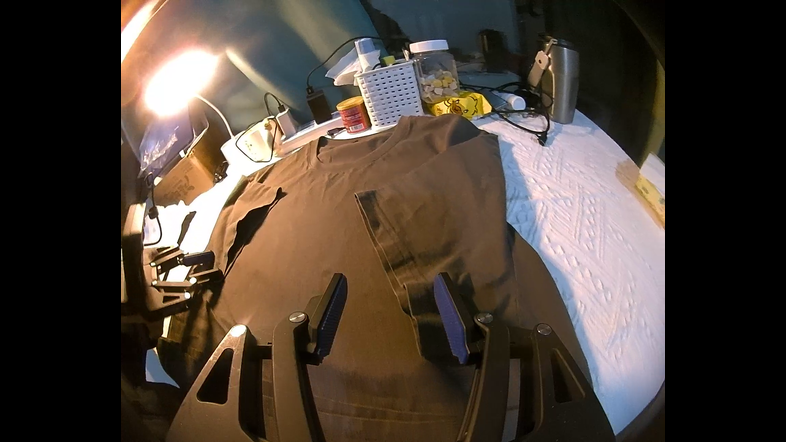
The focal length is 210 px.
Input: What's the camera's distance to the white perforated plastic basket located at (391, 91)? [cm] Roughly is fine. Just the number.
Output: 30
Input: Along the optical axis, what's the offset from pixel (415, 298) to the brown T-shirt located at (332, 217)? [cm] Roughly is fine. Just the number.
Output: 10
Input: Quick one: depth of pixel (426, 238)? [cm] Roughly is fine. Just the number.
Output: 18
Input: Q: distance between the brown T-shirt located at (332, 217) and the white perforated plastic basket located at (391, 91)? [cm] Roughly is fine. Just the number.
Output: 23
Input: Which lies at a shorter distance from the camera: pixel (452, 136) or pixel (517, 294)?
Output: pixel (517, 294)
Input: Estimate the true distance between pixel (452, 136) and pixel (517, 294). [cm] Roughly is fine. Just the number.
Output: 20
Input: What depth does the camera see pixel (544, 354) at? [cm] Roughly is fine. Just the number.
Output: 5
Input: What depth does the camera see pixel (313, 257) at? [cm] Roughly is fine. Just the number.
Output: 20
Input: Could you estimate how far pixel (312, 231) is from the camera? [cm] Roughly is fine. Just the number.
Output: 22
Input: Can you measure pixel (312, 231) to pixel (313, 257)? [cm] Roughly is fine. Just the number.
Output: 4
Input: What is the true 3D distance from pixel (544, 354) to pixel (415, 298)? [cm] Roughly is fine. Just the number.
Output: 9
